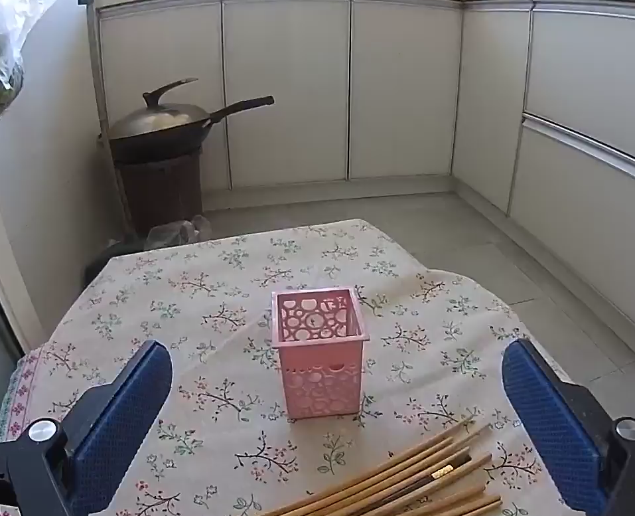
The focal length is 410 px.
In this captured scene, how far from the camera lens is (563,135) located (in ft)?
2.773

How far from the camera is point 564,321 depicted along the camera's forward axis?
0.850 m

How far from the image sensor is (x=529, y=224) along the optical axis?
1051 millimetres

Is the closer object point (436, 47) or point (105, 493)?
point (105, 493)

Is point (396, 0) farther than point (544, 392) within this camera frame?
Yes

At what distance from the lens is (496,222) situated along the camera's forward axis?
127.0cm

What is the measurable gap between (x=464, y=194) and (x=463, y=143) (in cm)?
19.7

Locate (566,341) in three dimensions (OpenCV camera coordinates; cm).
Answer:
(56.0, 19.7, 79.1)

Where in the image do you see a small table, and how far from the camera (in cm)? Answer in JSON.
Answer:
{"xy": [180, 303], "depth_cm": 51.5}

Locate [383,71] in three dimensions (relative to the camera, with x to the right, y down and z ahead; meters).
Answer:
(0.214, -0.612, 1.237)

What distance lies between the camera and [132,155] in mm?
948

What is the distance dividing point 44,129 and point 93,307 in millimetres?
515

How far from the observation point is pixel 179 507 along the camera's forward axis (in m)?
0.279

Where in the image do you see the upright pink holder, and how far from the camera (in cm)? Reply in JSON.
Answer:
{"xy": [321, 362], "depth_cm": 32.9}

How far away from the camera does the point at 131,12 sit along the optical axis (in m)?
0.994

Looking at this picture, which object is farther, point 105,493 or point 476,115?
point 476,115

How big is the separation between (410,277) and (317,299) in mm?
217

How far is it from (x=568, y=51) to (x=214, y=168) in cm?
111.2

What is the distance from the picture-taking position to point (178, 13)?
1030mm
